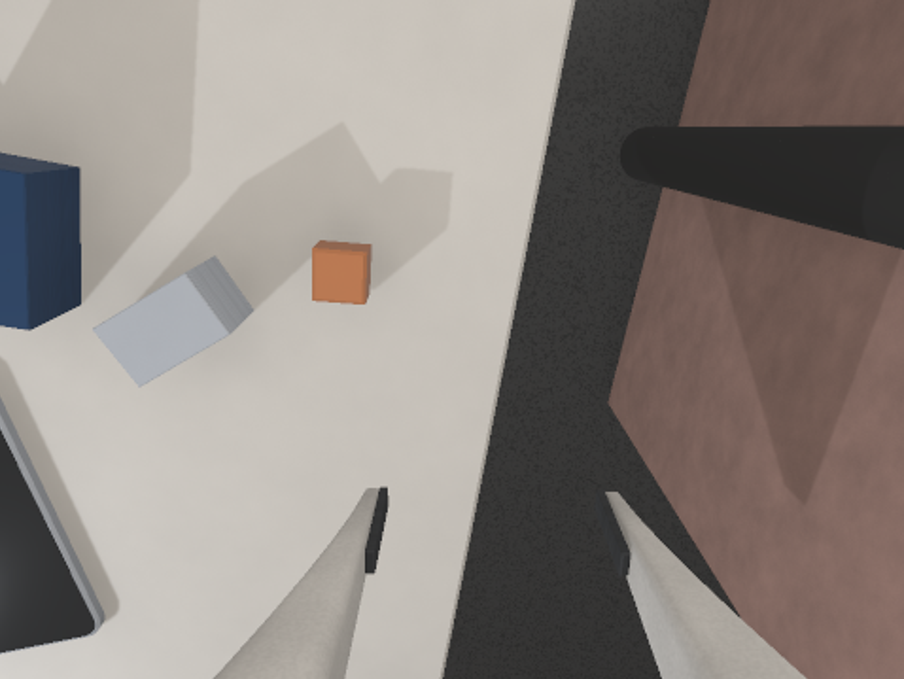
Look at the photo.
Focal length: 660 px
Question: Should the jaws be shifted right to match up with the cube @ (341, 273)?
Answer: No.

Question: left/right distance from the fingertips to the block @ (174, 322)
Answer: 4.9 inches left.

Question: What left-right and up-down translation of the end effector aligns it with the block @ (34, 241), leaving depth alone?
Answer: 6.9 inches left, 2.0 inches up.

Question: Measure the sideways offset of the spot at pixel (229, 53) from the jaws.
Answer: 4.1 inches left.

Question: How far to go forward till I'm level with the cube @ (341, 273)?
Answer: Approximately 5.2 inches.

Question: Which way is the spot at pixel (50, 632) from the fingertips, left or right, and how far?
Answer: 9.1 inches left.

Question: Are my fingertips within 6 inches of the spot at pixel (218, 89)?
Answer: No.

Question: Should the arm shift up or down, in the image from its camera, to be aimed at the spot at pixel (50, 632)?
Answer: Down.

